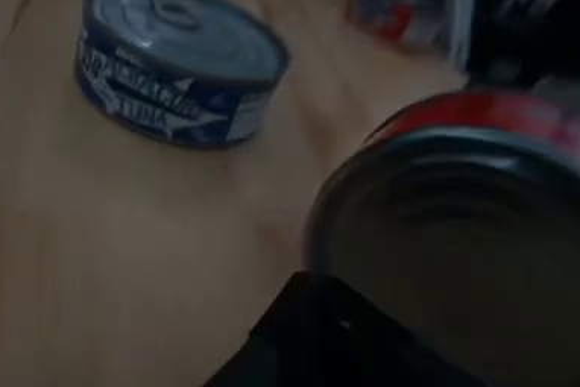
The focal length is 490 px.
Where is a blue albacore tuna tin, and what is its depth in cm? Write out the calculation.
Position in the image: (179, 67)
Edge pixels: (82, 25), (267, 99)
Size in the image = √((267 − 82)² + (99 − 25)²) = 199 px
Actual size ≈ 7.3 cm
Depth = focal length × actual size ÷ size in the image = 490 × 7.3 ÷ 199 = 18.0 cm
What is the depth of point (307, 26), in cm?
36.2
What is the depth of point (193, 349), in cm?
12.9
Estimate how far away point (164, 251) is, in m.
0.150
